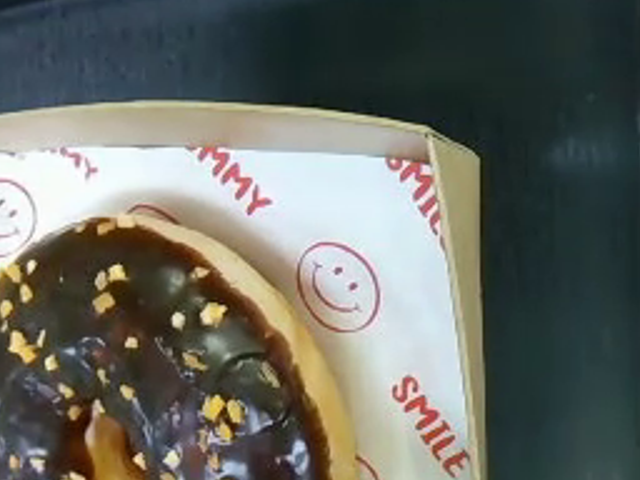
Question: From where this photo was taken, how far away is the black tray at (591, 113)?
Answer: 276 mm

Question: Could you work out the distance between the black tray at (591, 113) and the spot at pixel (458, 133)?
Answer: 42 mm

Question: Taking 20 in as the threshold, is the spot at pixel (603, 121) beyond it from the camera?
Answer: no

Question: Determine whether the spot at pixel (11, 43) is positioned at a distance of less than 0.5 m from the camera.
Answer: yes

